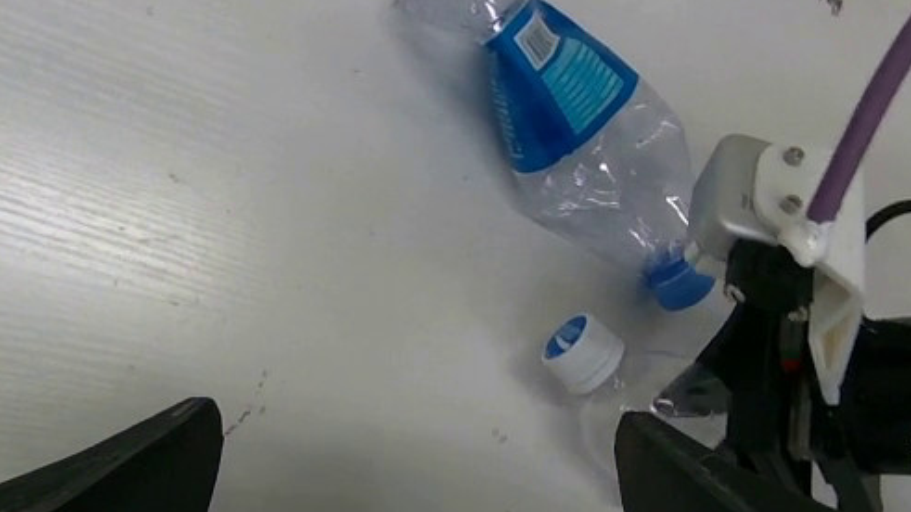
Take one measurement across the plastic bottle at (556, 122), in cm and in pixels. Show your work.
Physical span ~ 6.4 cm
Endpoints: (510, 161), (626, 65)
Span in pixels = sqrt((626 - 510)**2 + (161 - 65)**2) = 151 px
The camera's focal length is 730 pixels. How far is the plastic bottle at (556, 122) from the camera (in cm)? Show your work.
Depth = focal length * physical span / span in pixels = 730 * 6.4 / 151 = 30.9 cm
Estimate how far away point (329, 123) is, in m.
0.325
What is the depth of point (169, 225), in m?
0.302
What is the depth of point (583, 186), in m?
0.334
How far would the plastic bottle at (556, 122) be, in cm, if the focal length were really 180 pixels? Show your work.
Depth = focal length * physical span / span in pixels = 180 * 6.4 / 151 = 7.6 cm
